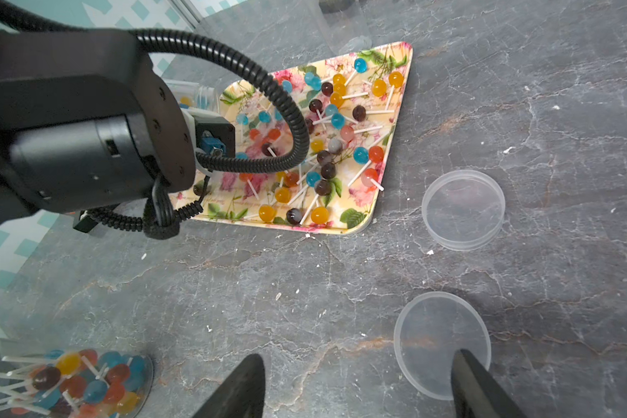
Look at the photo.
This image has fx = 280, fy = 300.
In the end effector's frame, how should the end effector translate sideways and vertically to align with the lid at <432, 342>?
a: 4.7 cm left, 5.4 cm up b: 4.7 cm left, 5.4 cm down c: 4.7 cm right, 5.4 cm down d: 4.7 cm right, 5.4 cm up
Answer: c
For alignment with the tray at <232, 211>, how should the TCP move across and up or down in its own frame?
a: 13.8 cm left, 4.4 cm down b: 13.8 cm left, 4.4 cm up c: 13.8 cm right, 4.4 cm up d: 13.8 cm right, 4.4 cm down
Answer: a
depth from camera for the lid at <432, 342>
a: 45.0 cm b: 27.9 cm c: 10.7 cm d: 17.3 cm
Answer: d
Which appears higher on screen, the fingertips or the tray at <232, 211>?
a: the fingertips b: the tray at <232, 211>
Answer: b
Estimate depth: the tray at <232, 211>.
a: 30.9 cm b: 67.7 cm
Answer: a
